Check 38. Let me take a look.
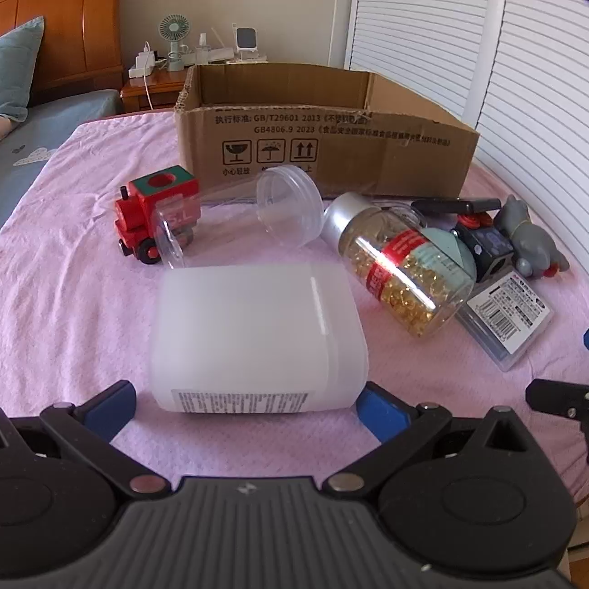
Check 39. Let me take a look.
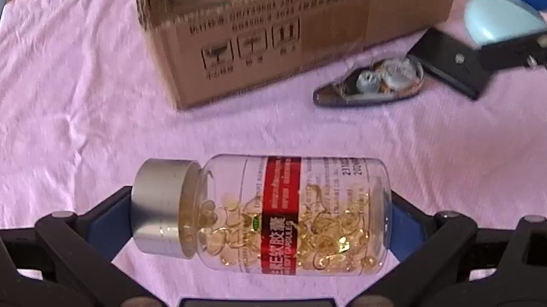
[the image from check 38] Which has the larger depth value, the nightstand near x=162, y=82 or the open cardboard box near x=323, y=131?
Probably the nightstand.
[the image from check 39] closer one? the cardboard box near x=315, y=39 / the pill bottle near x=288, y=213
The pill bottle, by the look of it.
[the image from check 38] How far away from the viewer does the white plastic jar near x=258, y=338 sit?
It's about 120 mm away.
